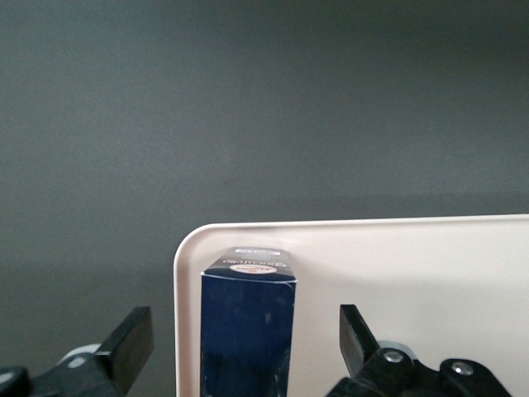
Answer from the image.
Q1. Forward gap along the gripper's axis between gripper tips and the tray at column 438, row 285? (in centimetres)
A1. Roughly 10.4 centimetres

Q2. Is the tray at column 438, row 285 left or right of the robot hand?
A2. Right

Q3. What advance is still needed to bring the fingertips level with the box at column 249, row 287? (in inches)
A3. Roughly 0.3 inches

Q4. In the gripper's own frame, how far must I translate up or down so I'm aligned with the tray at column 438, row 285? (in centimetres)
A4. 3.6 centimetres down

